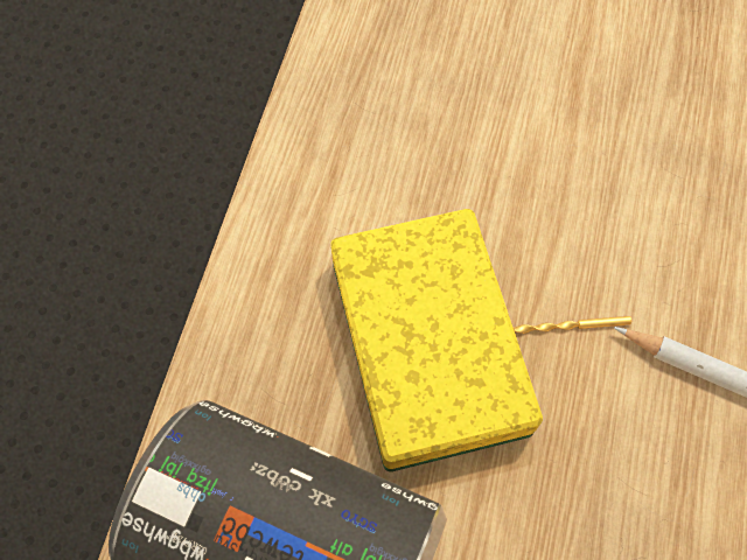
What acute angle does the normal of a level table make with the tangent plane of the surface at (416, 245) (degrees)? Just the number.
90
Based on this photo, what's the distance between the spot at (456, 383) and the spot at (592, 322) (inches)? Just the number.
3.1
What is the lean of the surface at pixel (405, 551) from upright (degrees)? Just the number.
72
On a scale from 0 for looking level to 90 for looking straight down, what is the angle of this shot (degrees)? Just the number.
66
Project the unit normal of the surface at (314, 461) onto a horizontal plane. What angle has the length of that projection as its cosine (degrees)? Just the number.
37
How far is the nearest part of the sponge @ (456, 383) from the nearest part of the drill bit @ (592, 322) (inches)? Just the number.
0.2
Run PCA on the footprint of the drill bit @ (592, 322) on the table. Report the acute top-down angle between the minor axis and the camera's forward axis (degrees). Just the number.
5
